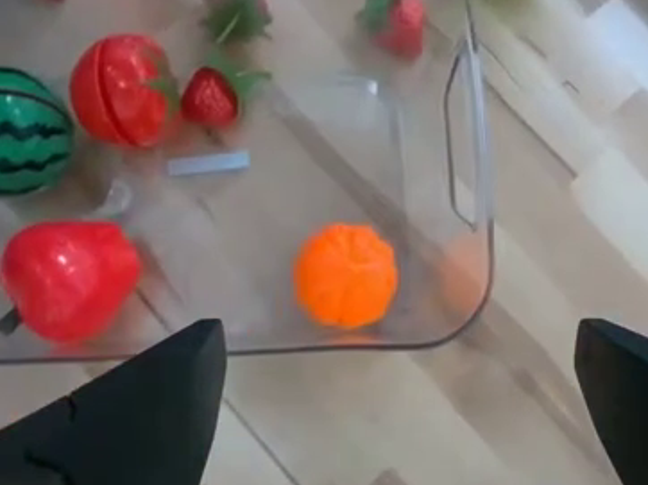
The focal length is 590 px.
[request] How wide should I open the fingers to get around the orange in centimetres? Tell me briefly.
[reply] Edge to edge, the orange spans 5.1 cm.
